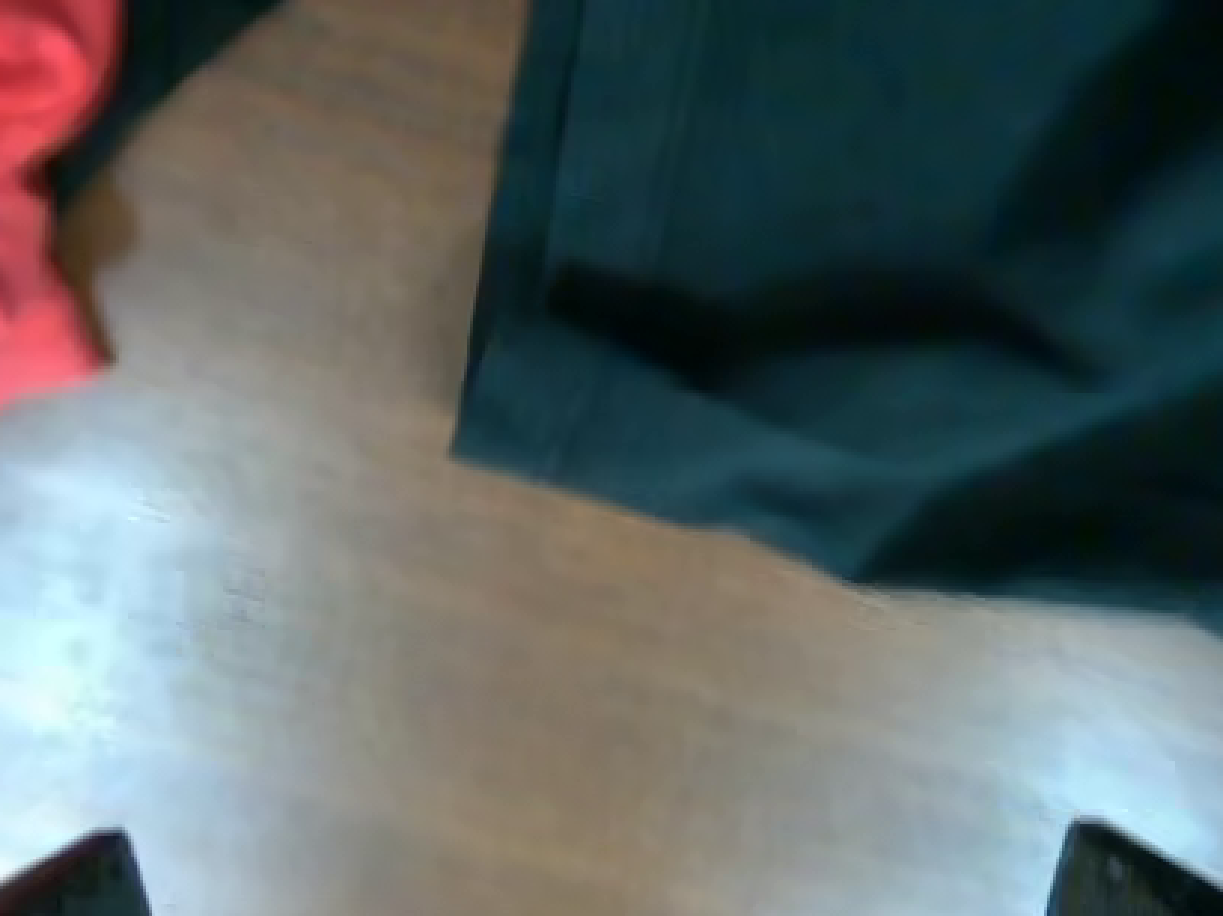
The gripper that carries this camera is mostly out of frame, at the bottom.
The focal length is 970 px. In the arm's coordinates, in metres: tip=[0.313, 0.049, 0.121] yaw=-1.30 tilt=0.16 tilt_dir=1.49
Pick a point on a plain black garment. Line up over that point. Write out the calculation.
Plain black garment: at (1010, 295)
Going straight down, the gripper lands at: (693, 462)
Error right in the image ~ 0.062 m
Error up in the image ~ 0.039 m
Image right, in the arm's axes = (cos(yaw), sin(yaw)) = (cos(-1.30), sin(-1.30)) = (0.267, -0.964)
Image up, in the arm's axes = (-sin(yaw), cos(yaw)) = (0.964, 0.267)
Move = error right * image right + error up * image up = 0.062 * (0.267, -0.964) + 0.039 * (0.964, 0.267) = (0.054, -0.049) m
New position = tip + move = (0.313, 0.049) + (0.054, -0.049) = (0.367, 0.000) m
Distance to move = sqrt(0.054**2 + (-0.049)**2) = 0.073 m
Lined up before the move (within 0.02 m)? 0.073 >= 0.02, so no
